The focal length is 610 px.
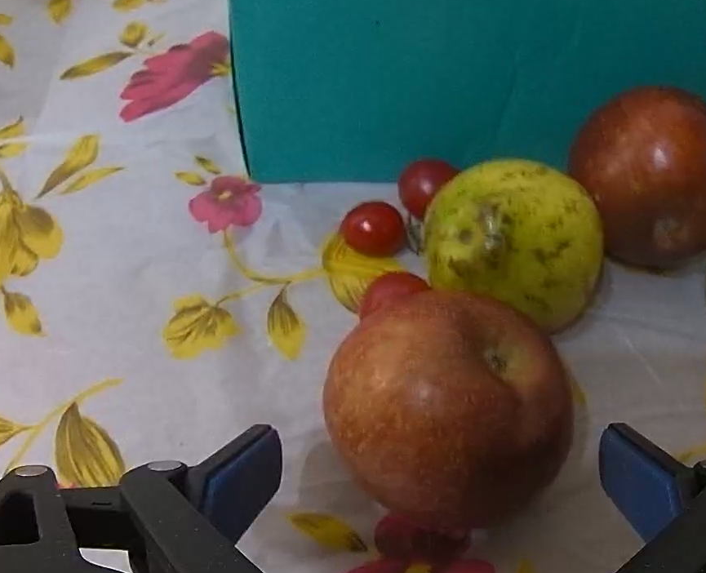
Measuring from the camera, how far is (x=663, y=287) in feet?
0.74

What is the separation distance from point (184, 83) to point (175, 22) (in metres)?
0.09

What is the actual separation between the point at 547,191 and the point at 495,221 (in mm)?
21

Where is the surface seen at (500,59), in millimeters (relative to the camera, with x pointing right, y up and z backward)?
(54, 87, -215)

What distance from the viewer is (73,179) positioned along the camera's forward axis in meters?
0.27

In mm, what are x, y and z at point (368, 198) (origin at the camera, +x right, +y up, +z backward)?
(6, 37, -258)

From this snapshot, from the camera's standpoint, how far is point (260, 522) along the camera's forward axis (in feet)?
0.56

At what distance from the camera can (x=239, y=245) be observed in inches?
9.39

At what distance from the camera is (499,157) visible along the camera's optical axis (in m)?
0.25

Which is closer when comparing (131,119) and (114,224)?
(114,224)

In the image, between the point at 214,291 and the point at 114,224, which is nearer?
the point at 214,291

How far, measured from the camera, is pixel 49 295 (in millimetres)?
227

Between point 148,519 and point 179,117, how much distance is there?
250 mm

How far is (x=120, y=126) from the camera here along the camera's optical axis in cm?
29.5

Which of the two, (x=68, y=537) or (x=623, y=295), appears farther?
(x=623, y=295)

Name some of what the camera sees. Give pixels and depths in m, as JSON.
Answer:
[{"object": "green-yellow pear", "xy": [512, 240], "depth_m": 0.170}, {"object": "dark red apple", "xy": [654, 175], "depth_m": 0.195}, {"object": "teal box", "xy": [517, 72], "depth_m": 0.219}]

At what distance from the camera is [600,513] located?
0.555 ft

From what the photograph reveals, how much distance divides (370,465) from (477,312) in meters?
0.05
